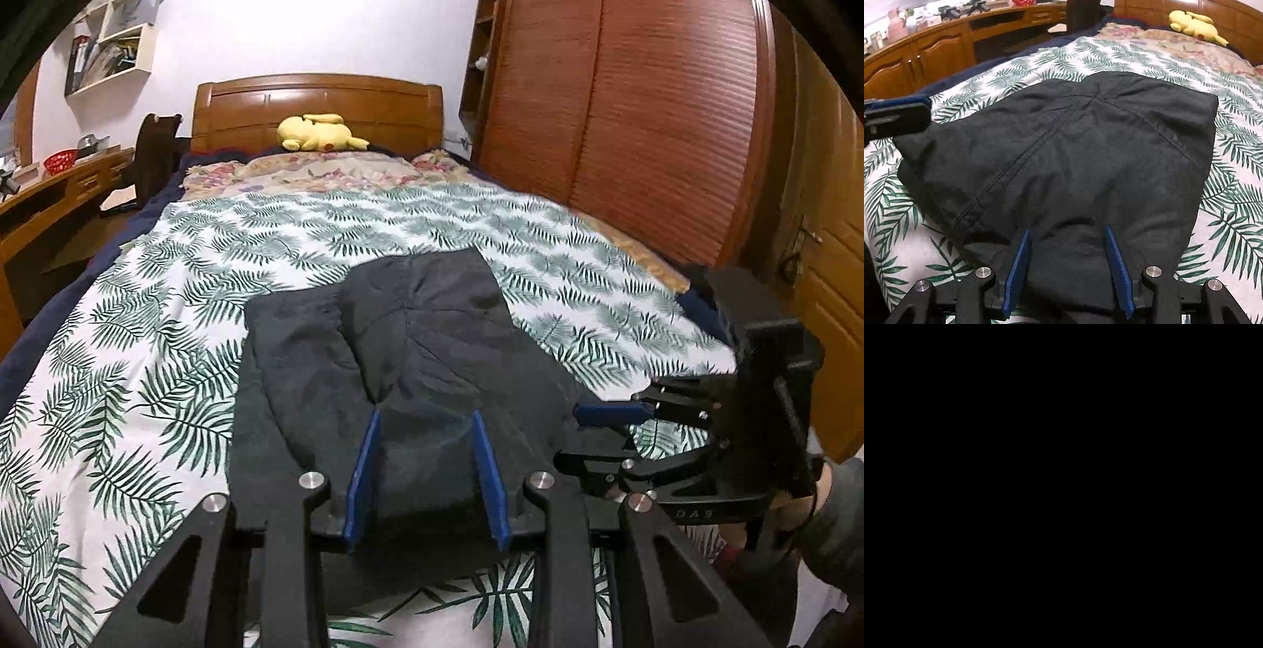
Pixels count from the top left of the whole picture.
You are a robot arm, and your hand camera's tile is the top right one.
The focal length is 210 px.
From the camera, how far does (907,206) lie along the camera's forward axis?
194 mm

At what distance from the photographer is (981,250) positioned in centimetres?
12.3

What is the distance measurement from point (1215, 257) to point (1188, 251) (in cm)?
3.3

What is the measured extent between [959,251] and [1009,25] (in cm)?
154.4

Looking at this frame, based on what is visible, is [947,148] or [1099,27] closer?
[947,148]

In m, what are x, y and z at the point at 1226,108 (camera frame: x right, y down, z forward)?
(0.396, -0.141, 0.394)

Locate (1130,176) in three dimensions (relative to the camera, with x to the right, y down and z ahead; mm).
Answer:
(50, 10, 154)

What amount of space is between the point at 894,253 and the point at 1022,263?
0.548 ft

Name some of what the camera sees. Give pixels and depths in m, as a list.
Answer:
- wooden desk (935, 44): 0.869 m

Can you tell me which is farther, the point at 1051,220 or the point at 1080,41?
the point at 1080,41

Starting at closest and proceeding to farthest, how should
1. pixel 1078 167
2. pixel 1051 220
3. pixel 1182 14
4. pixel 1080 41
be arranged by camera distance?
pixel 1051 220
pixel 1078 167
pixel 1080 41
pixel 1182 14

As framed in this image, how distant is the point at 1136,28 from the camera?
4.110 ft

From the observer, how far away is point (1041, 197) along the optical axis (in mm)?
138

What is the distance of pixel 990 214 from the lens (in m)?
0.129

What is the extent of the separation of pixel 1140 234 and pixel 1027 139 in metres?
0.115

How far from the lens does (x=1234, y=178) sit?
0.237 meters

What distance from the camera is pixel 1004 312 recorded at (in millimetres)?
58

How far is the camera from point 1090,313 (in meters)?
0.089
